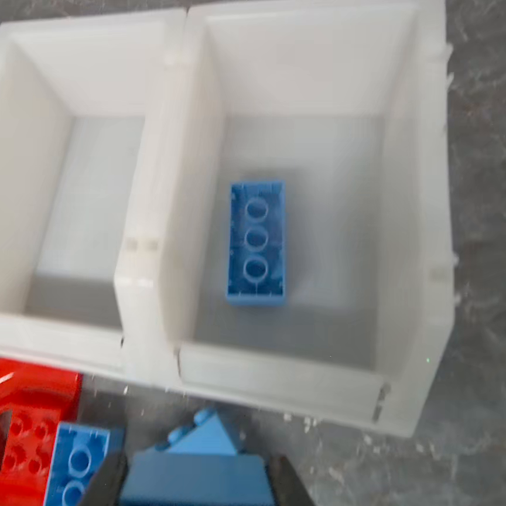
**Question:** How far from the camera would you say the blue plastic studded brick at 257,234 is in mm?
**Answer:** 212 mm

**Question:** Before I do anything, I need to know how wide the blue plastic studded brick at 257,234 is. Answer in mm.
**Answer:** 29 mm

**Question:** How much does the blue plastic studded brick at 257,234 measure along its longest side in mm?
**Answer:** 63 mm

